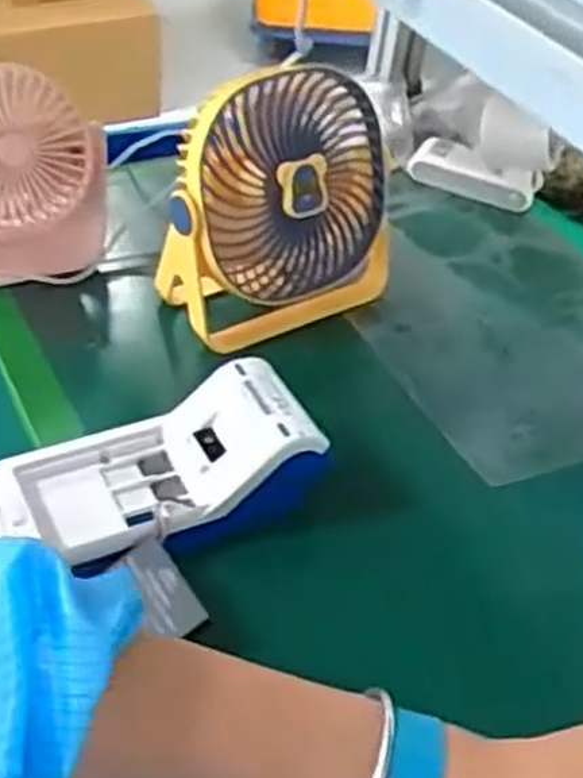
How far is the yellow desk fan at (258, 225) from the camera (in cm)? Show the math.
Edge pixels: (273, 65), (273, 337)
True size ≈ 18.4 cm
Size in the image = 337 − 65 = 272 px
Focal length ≈ 950 px
Distance from the camera = focal length × true size ÷ size in the image = 950 × 18.4 ÷ 272 = 64.3 cm
